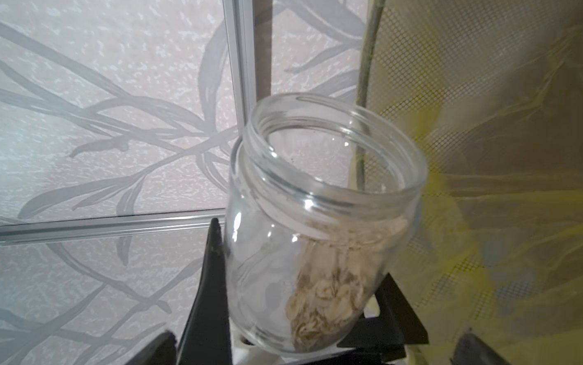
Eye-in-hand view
- From the surface at 16,259, how far is the surface at 223,86?
- Approximately 60.9cm
- How far off is the surface at 16,259 from whoever took this picture?
- Approximately 63.8cm
- Is the surface at 459,264 set back farther from the camera than the surface at 170,287? Answer yes or no.
- No
